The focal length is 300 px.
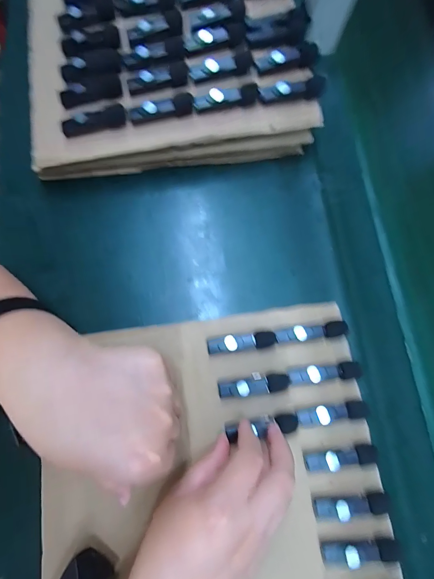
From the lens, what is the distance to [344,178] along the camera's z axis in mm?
343

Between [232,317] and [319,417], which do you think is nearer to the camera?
[319,417]

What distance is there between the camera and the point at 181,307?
31.0 cm

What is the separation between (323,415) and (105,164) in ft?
1.07

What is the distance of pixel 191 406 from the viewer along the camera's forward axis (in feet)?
0.94

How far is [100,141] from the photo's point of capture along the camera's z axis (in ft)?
1.01

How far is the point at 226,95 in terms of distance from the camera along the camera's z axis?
0.30 meters

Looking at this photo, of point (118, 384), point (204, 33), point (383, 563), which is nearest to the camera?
point (118, 384)

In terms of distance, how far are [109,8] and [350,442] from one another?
0.50 meters

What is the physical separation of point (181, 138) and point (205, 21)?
0.417 ft

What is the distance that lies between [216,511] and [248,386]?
0.10m

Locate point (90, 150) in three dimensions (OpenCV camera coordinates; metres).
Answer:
(-0.126, -0.139, 0.304)

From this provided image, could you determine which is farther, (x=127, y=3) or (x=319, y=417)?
(x=127, y=3)

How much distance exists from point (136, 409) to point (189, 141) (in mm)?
257

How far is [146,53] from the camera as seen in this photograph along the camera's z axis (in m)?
0.31

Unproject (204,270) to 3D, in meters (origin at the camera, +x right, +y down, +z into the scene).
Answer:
(-0.013, -0.020, 0.319)

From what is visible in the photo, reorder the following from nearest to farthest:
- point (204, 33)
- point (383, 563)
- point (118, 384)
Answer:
point (118, 384) → point (383, 563) → point (204, 33)

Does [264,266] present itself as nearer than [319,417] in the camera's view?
No

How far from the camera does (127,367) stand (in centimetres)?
19.4

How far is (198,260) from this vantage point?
0.32 meters

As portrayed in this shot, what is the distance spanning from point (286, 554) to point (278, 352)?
0.546ft

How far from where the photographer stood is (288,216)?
332 mm

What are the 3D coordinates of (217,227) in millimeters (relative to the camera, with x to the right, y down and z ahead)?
(1, -68, 331)
